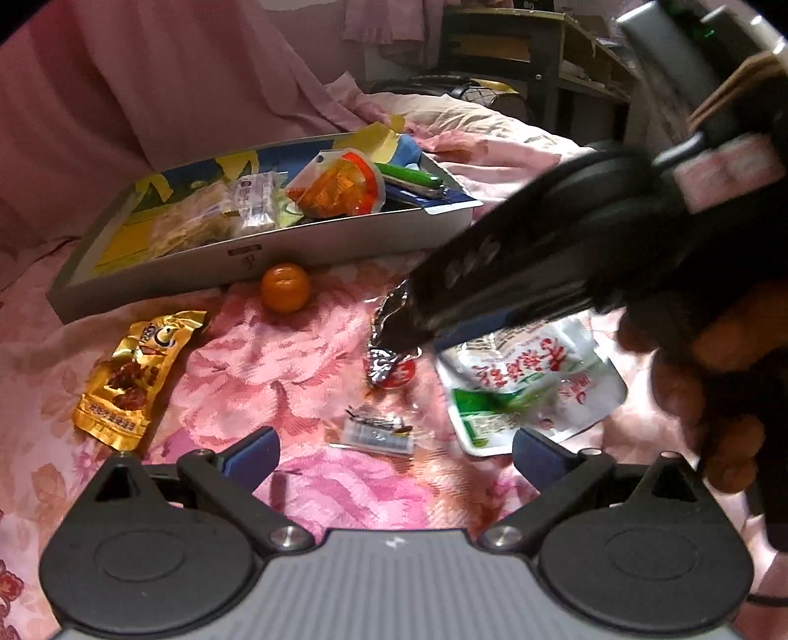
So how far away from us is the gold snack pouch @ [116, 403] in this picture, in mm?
171 mm.
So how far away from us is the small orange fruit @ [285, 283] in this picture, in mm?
227 mm.
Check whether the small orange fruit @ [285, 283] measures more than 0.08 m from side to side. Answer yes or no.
No.
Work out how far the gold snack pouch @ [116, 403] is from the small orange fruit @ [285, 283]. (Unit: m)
0.135 m.
